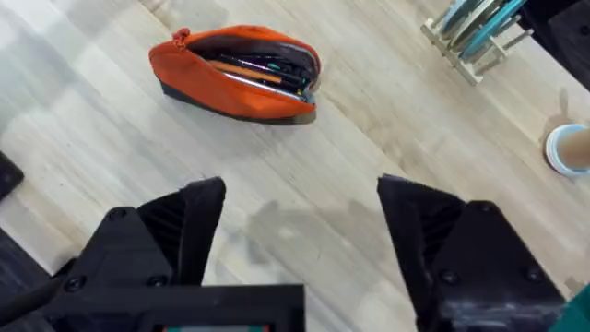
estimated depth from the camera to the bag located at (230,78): 0.419 m
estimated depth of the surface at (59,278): 0.427 m
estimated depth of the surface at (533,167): 0.531 m
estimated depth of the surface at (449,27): 0.484 m
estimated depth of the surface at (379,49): 0.529 m
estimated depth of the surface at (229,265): 0.482 m
